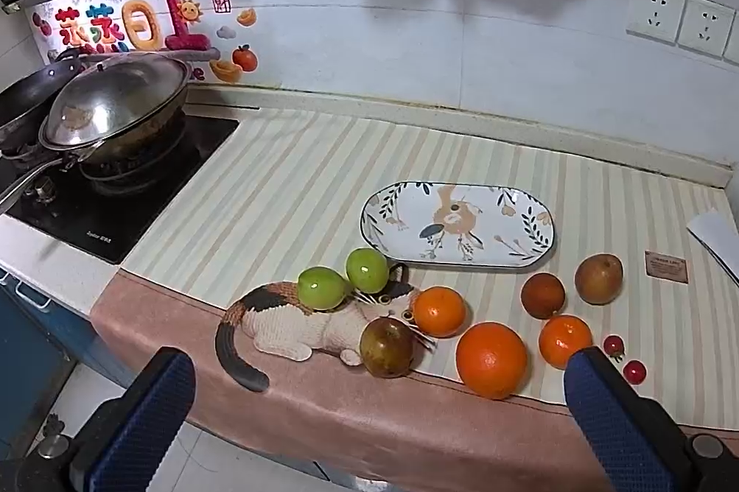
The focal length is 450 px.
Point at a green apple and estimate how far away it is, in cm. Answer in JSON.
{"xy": [368, 271], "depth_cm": 56.8}
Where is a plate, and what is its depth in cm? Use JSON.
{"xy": [417, 221], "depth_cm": 67.0}
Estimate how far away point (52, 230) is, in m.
0.710
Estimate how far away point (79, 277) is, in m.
0.631
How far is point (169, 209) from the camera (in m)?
0.733
